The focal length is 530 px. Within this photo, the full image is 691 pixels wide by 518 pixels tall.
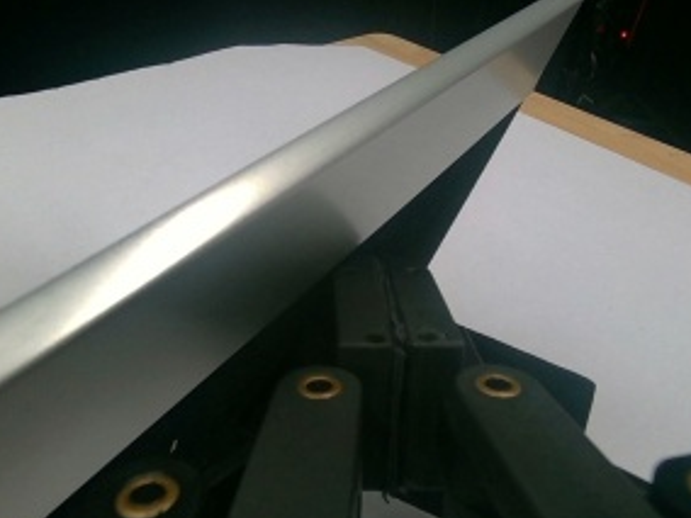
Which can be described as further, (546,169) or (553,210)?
(546,169)

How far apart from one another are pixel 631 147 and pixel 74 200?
0.41 meters

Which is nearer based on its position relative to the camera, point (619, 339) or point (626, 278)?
point (619, 339)

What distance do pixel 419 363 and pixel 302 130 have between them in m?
0.34

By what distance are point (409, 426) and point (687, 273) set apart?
27.8 cm

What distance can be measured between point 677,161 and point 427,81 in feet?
1.37

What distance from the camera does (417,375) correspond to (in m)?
0.08

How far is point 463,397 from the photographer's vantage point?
0.07m

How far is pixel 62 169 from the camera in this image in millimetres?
329

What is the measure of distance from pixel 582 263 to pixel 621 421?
10.1cm

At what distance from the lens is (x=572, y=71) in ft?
5.06

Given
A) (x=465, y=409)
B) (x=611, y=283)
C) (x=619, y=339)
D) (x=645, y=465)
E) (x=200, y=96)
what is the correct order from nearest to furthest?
(x=465, y=409) → (x=645, y=465) → (x=619, y=339) → (x=611, y=283) → (x=200, y=96)

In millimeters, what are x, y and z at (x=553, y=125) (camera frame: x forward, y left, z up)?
(440, -171, 110)

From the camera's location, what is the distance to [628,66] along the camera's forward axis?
1.59 metres

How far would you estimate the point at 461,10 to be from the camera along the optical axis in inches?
53.80

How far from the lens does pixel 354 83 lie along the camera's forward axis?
0.46m

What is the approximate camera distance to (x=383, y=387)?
77mm

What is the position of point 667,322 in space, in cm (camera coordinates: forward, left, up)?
(26.3, -15.9, -3.1)

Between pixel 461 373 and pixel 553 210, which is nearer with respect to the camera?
pixel 461 373

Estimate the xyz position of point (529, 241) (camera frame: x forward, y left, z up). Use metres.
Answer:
(0.306, -0.105, 0.010)

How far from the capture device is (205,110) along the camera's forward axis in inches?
15.75

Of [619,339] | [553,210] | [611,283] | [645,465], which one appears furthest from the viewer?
[553,210]

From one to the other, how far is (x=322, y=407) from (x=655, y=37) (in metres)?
1.79
